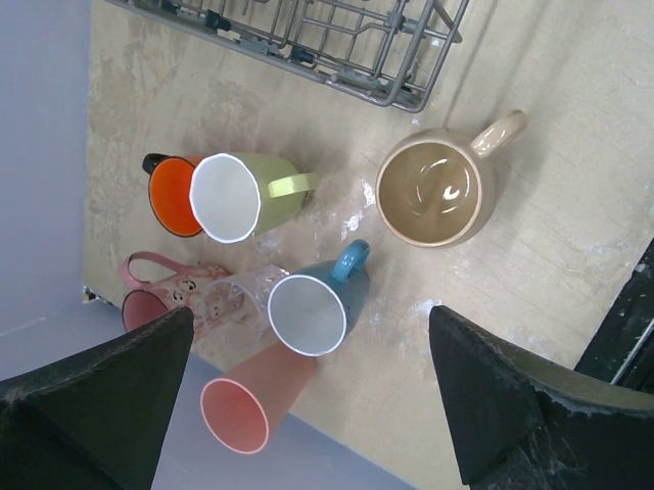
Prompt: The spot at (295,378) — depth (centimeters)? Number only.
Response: 46.0

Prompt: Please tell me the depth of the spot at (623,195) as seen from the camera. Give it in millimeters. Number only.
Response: 332

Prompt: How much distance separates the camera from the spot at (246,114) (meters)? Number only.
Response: 0.466

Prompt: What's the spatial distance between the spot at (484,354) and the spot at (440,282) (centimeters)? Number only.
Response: 32.9

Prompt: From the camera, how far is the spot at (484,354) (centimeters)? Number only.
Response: 9.7

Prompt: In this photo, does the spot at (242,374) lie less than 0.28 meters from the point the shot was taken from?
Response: No.

